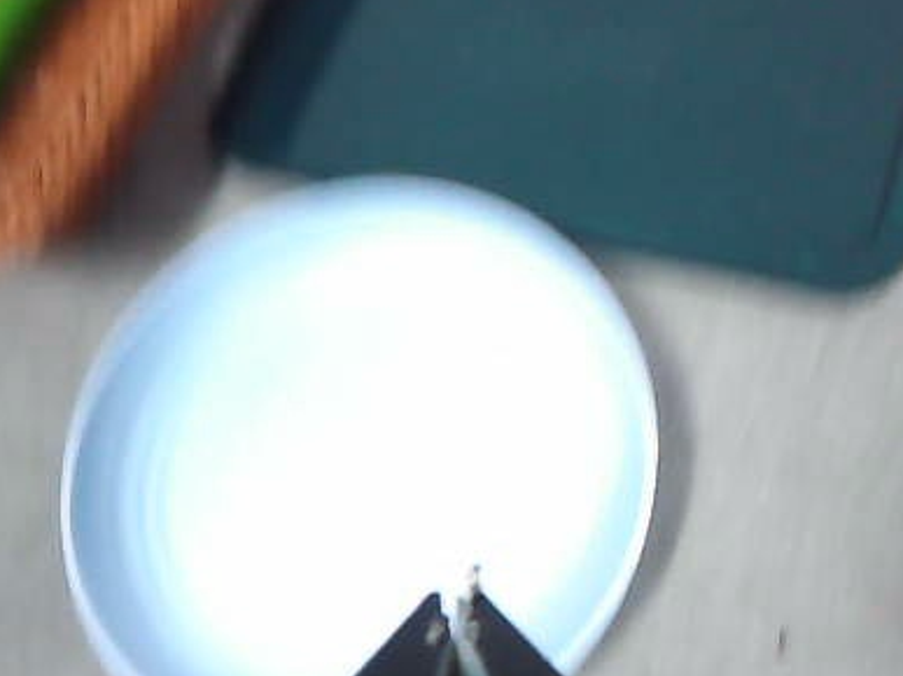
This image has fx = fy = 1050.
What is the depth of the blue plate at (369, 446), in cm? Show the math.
Physical size ≈ 20.1 cm
Opposite edges: (65, 540), (647, 369)
Apparent size = √((647 - 65)² + (540 - 369)²) = 607 px
Distance = focal length · physical size / apparent size = 1050 · 20.1 / 607 = 34.8 cm
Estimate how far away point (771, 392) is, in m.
0.344
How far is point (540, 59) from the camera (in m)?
0.399
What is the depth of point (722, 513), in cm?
33.4
